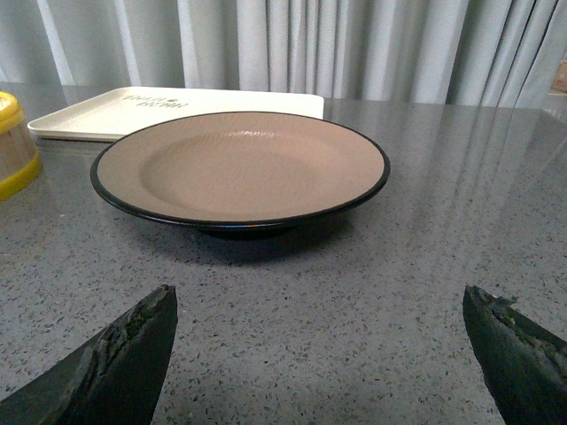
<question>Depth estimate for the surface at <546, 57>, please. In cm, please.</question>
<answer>Approximately 59.4 cm</answer>
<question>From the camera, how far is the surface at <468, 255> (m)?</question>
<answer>Approximately 0.246 m</answer>
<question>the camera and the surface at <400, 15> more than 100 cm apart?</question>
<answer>No</answer>
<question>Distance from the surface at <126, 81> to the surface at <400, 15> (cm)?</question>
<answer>Approximately 54.4 cm</answer>
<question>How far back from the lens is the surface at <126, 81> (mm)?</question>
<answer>Approximately 726 mm</answer>
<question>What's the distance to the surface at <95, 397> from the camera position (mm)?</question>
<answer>Approximately 66 mm</answer>
